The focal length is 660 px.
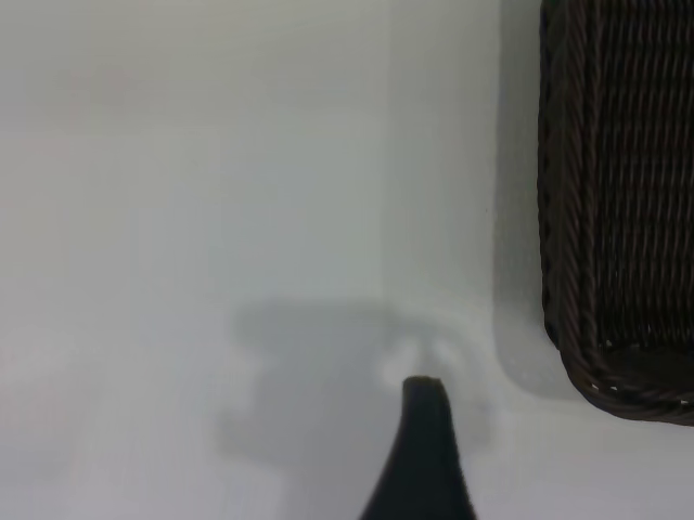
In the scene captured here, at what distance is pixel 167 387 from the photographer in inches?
16.18

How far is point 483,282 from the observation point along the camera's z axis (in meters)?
0.418

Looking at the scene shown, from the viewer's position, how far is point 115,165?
0.428 meters

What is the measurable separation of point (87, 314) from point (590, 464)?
321mm

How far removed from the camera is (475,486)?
40.2 centimetres

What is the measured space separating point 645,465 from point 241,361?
0.252 metres

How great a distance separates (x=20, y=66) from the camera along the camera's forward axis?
0.437 m

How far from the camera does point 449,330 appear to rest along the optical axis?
41.4 cm

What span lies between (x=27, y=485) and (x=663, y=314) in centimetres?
38.8

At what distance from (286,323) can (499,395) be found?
0.139m

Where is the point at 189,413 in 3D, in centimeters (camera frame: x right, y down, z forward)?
(-10.1, 8.9, 40.9)

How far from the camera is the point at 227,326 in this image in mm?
415

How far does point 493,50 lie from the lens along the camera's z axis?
436 millimetres

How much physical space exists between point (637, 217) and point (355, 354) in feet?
0.611

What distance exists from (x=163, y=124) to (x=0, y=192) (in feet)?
0.365

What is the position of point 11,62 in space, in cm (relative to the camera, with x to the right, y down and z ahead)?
(-22.4, -13.5, 43.8)

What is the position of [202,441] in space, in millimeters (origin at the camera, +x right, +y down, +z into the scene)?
(-93, 106, 407)

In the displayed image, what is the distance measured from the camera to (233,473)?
0.404m
